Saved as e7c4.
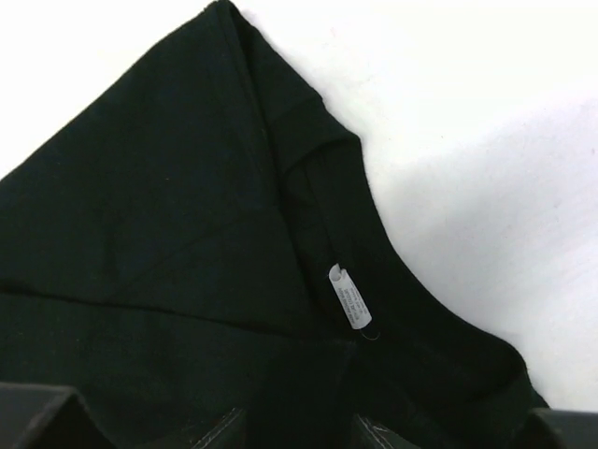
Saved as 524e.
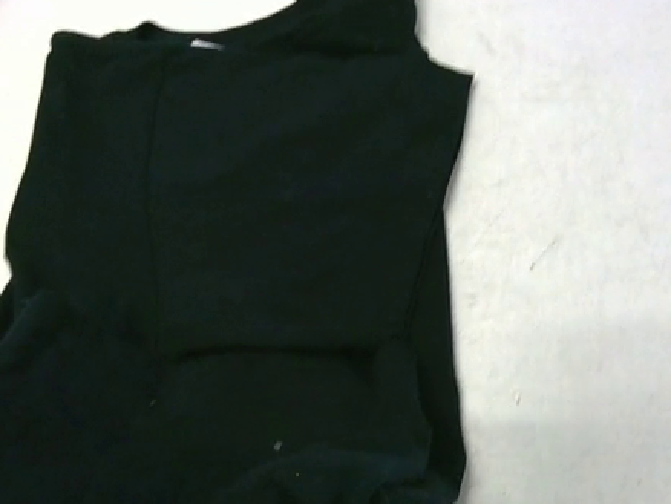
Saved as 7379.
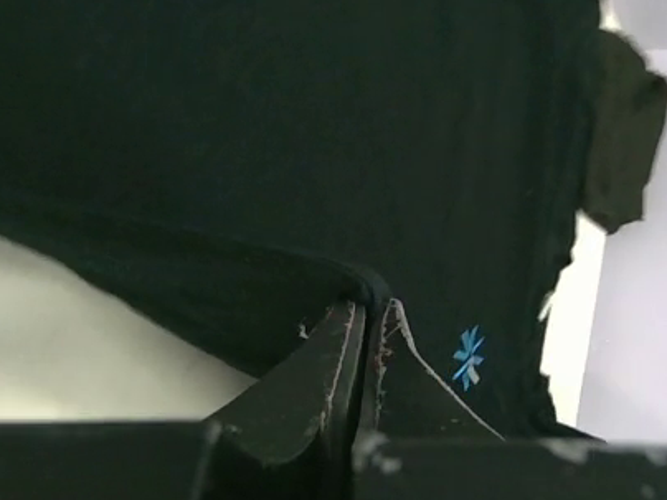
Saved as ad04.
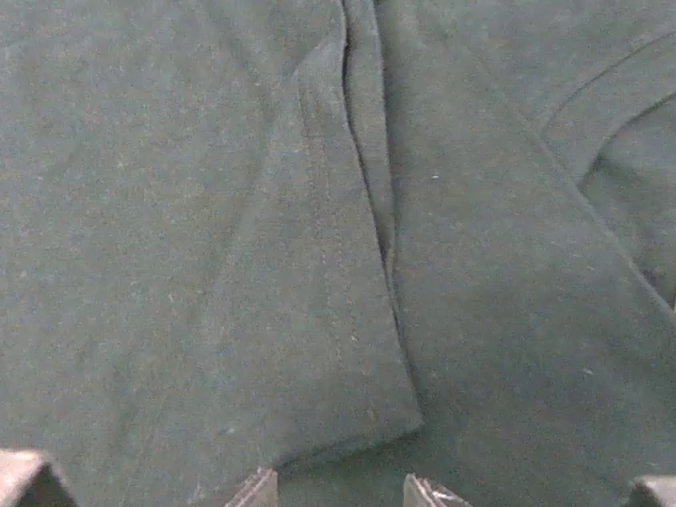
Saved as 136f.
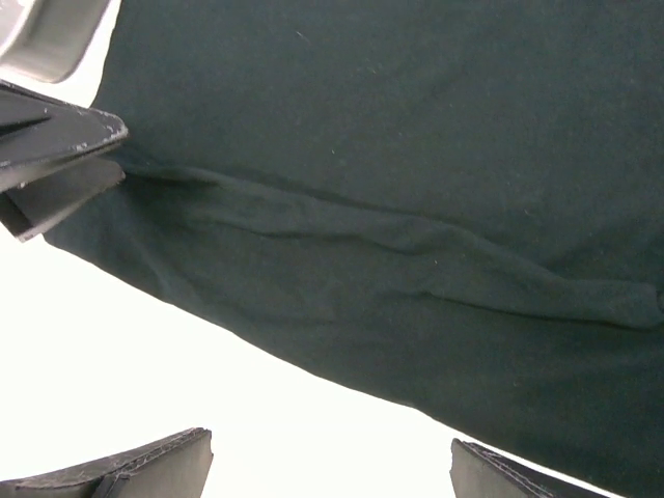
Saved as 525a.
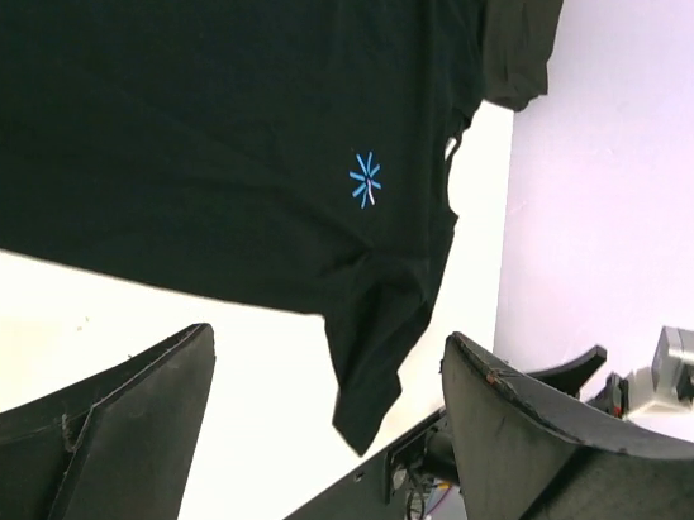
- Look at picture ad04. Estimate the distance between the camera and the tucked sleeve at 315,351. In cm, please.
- about 18 cm
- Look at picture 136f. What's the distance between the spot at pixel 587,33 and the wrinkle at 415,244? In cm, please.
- about 13 cm
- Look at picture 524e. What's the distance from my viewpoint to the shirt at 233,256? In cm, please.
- about 32 cm
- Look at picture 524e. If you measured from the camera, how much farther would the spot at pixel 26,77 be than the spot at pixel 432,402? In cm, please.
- about 15 cm
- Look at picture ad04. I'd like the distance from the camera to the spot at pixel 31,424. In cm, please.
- about 19 cm
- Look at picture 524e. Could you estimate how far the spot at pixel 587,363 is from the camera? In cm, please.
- about 26 cm
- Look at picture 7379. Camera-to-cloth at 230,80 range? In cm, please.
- about 31 cm
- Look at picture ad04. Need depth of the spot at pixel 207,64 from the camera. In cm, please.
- about 19 cm
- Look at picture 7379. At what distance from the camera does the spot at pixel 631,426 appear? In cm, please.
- about 86 cm
